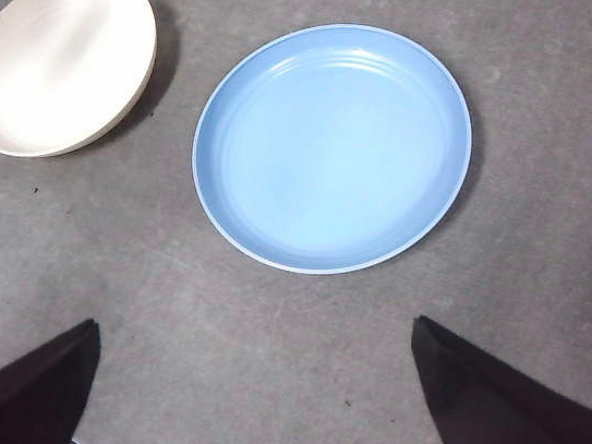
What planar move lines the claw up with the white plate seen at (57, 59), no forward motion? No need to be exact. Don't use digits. eight inches to the left and two inches up
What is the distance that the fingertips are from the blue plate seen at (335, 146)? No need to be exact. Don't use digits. eleven inches
